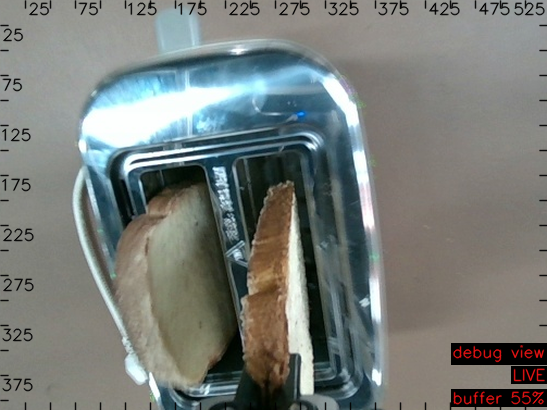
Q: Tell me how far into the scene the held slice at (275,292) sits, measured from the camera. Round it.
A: 13 centimetres
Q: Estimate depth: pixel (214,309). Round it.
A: 25 centimetres
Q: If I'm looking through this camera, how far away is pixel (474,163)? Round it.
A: 38 centimetres
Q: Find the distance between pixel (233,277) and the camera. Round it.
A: 24 centimetres
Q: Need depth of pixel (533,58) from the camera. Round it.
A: 35 centimetres
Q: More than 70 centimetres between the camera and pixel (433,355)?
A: no
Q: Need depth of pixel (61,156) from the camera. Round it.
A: 42 centimetres
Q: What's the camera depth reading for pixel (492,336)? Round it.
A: 43 centimetres
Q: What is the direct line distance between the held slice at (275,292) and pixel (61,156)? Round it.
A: 36 centimetres
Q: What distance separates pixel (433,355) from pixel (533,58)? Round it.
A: 31 centimetres
